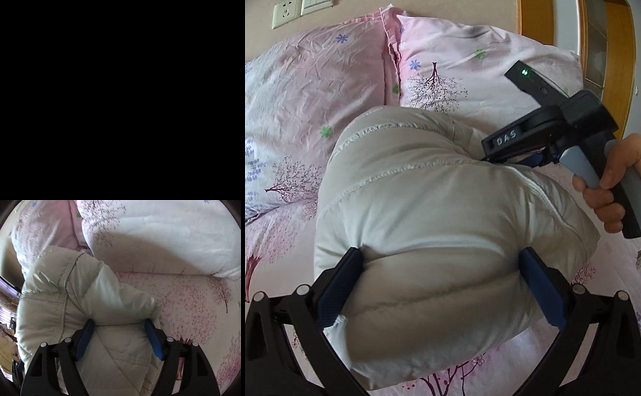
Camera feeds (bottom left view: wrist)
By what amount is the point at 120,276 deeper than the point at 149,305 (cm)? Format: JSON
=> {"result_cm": 13.1}
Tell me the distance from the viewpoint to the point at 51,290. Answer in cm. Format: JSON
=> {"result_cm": 11.3}
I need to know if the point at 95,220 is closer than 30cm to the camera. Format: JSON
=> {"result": true}
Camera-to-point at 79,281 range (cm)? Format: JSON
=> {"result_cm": 11.1}
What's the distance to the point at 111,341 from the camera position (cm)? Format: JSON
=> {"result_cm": 10.0}
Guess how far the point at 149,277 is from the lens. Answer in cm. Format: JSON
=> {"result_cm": 21.4}
